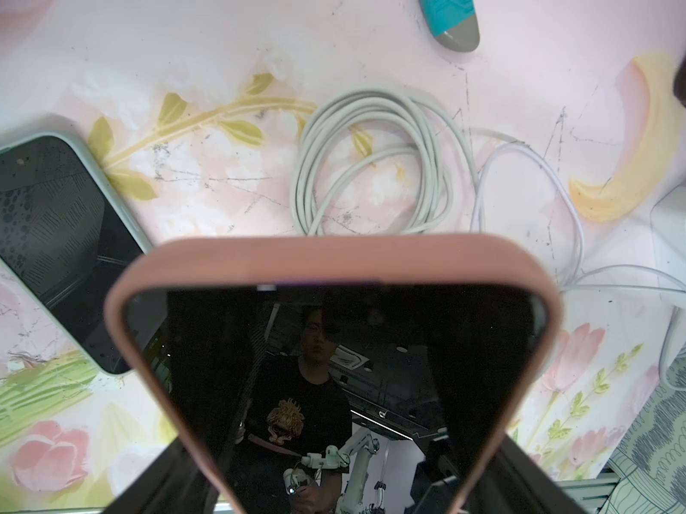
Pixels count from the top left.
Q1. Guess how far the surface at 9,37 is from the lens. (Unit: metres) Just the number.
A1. 0.149

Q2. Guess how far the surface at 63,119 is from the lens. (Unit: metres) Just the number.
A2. 0.166

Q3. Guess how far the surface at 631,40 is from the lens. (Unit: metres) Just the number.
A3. 0.256

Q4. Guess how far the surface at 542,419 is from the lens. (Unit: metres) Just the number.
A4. 0.415

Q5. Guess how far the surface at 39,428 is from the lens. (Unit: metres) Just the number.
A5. 0.220

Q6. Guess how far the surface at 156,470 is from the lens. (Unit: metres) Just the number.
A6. 0.067

